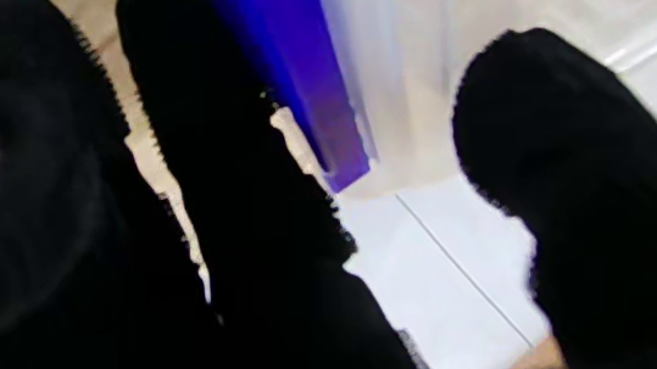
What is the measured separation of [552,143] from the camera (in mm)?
81

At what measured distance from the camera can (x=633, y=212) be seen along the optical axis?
74 millimetres

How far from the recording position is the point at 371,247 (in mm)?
400

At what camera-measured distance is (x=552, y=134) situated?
8.1cm

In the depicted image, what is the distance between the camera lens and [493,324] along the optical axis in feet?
1.292

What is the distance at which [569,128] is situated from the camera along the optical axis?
81mm

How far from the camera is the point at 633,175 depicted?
7.5cm
